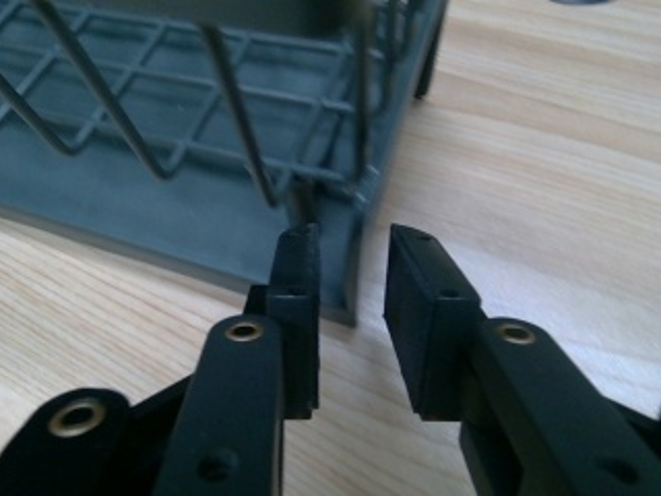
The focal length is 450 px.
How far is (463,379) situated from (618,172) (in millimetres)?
110

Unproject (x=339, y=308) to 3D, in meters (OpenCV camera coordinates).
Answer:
(0.002, 0.015, 0.108)

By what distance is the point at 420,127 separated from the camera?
160 mm

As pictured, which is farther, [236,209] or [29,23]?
[29,23]

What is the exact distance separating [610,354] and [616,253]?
0.03 metres

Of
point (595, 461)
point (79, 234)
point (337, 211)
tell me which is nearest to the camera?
point (595, 461)

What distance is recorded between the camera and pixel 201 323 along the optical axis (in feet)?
0.44

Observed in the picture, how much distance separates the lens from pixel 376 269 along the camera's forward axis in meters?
0.13

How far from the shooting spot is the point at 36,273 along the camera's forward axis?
144 millimetres

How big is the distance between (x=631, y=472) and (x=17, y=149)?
175mm

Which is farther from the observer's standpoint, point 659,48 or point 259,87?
point 659,48

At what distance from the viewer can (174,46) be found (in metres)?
0.16

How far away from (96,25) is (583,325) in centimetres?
19.3

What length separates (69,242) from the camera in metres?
0.15

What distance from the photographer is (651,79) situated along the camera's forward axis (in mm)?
162

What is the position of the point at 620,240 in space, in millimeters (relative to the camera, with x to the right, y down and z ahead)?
(87, -2, 136)

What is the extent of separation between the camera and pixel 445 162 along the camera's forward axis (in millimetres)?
153
